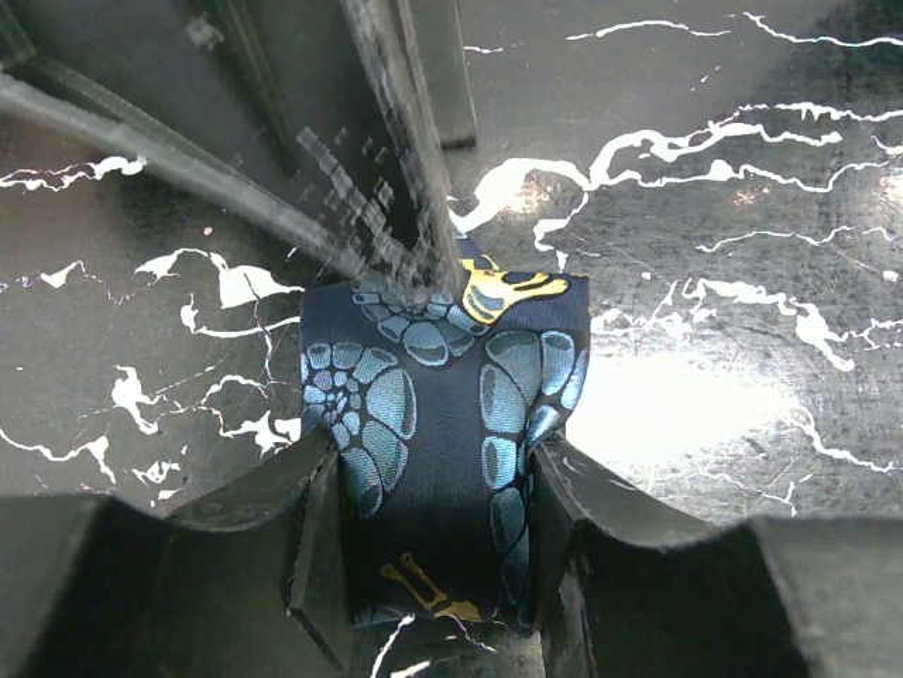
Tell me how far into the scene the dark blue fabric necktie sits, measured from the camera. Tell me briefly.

Maybe 12cm.

